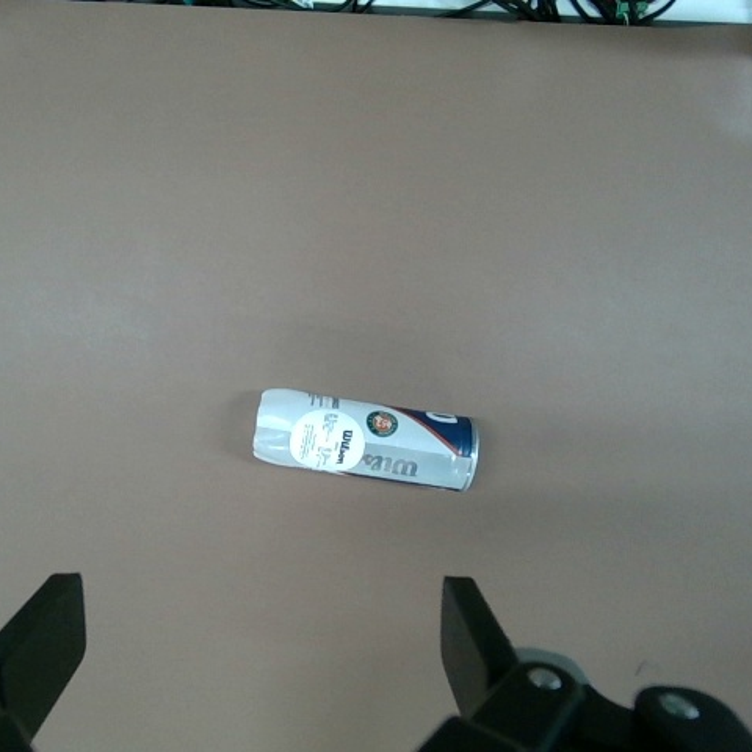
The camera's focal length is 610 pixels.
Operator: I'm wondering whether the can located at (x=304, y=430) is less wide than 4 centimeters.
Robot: No.
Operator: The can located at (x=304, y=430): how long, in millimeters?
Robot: 215 millimeters.
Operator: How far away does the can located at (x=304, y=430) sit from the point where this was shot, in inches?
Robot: 22.7 inches.
